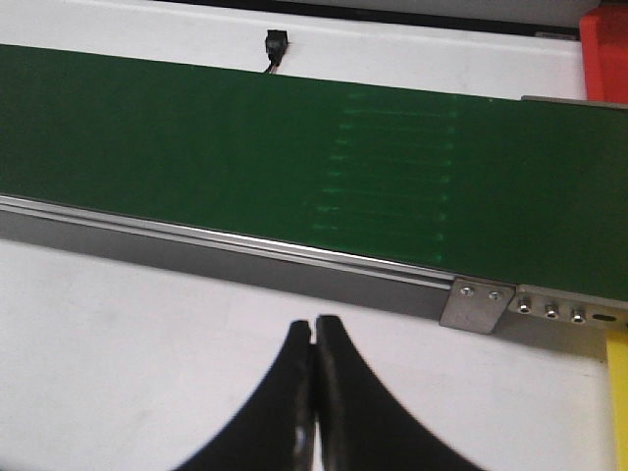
<question>Is the spot at (321, 116) farther from the camera than the spot at (343, 344)?</question>
<answer>yes</answer>
<question>whether the spot at (491, 414) is farther from the viewer than the spot at (85, 285)</question>
<answer>no</answer>
<question>whats closer to the camera the spot at (553, 327) or the spot at (461, 77)</question>
<answer>Weighing the spot at (553, 327) against the spot at (461, 77) for camera distance, the nearer is the spot at (553, 327).</answer>
